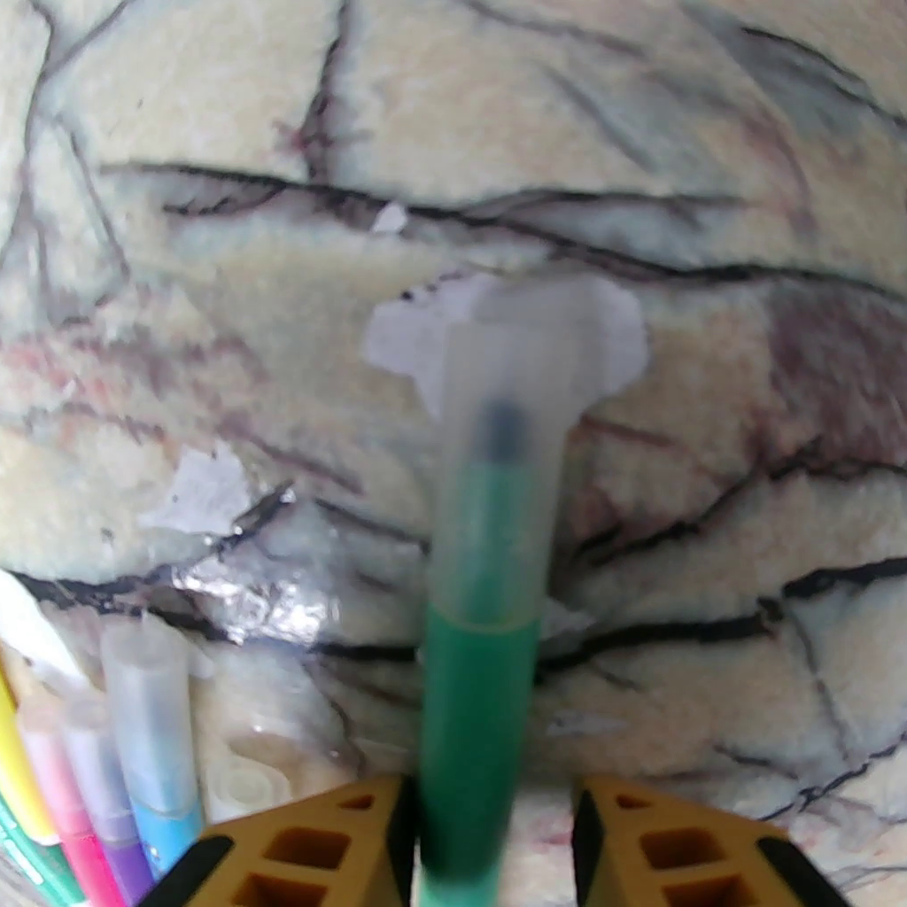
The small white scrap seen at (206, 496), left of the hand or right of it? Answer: Left
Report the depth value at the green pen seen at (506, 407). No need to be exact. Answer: 3 inches
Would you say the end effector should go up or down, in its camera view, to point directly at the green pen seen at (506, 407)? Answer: Up
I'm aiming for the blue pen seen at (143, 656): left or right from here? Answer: Left
